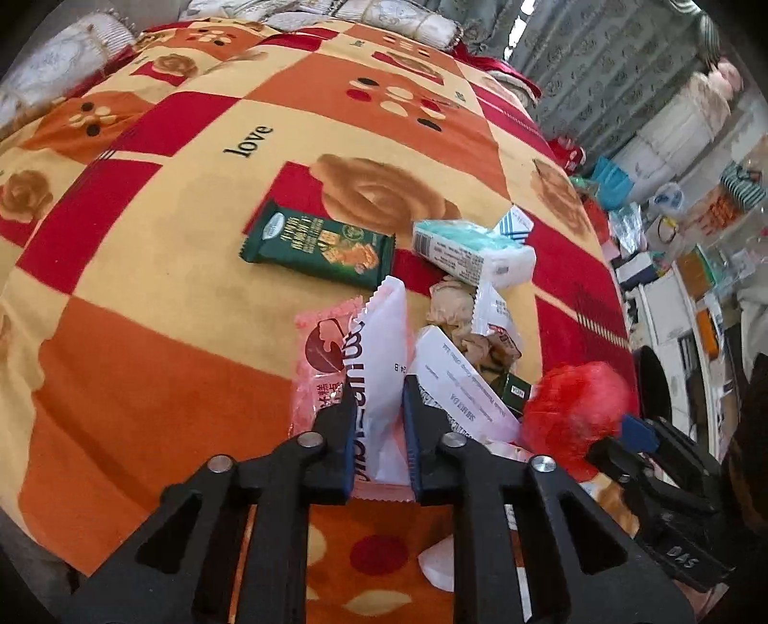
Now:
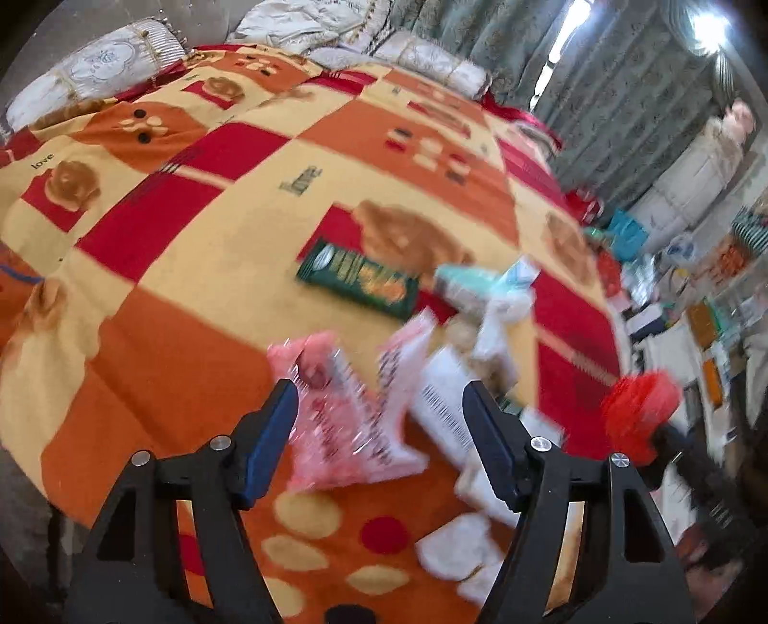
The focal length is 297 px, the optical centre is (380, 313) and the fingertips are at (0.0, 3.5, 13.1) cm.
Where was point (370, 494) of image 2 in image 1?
[356, 511]
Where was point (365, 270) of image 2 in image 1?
[327, 233]
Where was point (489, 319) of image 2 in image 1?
[485, 282]
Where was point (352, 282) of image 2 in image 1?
[311, 249]
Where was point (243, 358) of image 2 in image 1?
[187, 363]
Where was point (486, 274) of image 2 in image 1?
[474, 228]
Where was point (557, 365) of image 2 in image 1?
[564, 328]
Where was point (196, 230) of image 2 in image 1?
[130, 217]
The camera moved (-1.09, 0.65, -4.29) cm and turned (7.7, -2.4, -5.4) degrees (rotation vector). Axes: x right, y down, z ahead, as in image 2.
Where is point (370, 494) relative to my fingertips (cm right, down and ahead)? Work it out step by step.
Same point in image 1: (356, 511)
Lens distortion: too large to triangulate
Estimated depth: about 15.6 cm
Right of the camera: about -0.6 cm
Down from the camera: about 11.0 cm
From the fingertips = (right, down, depth) - fingertips = (-0.6, 11.0, 15.6) - (0.0, 3.5, 13.1) = (-0.6, 7.5, 2.5) cm
Between the fingers? no
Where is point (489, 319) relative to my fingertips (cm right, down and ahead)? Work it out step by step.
Same point in image 1: (485, 282)
Lens distortion: too large to triangulate
Estimated depth: about 19.5 cm
Right of the camera: about 7.5 cm
Down from the camera: about 0.4 cm
From the fingertips = (right, down, depth) - fingertips = (7.5, 0.4, 19.5) - (0.0, 3.5, 13.1) = (7.5, -3.1, 6.4) cm
Between the fingers? no
